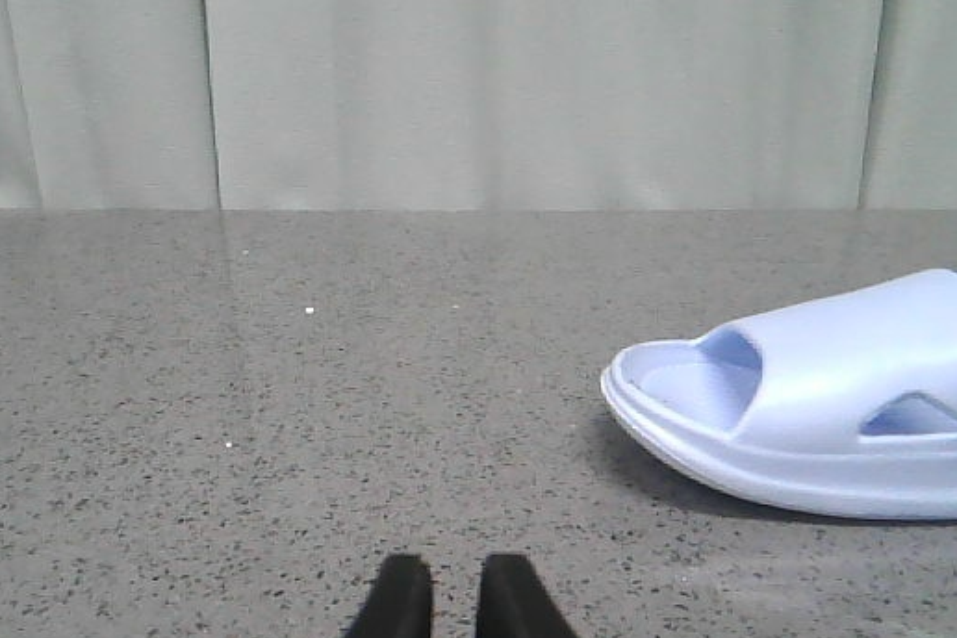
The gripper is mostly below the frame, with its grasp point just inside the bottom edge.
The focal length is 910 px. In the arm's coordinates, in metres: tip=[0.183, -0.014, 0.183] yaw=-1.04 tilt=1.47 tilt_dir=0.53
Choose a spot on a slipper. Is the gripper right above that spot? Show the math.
Slipper: at (891, 397)
Spot straight below the gripper: below the picture
Error right in the picture ~ 0.132 m
Error up in the picture ~ 0.151 m
Picture right, in the arm's axes = (cos(yaw), sin(yaw)) = (cos(-1.04), sin(-1.04)) = (0.506, -0.862)
Picture up, in the arm's axes = (-sin(yaw), cos(yaw)) = (0.862, 0.506)
Move = error right * picture right + error up * picture up = 0.132 * (0.506, -0.862) + 0.151 * (0.862, 0.506) = (0.197, -0.037) m
Target = tip + move = (0.183, -0.014) + (0.197, -0.037) = (0.380, -0.051) m
Distance to move = sqrt(0.197**2 + (-0.037)**2) = 0.200 m
Lined up (within 0.02 m)? 0.200 >= 0.02, so no
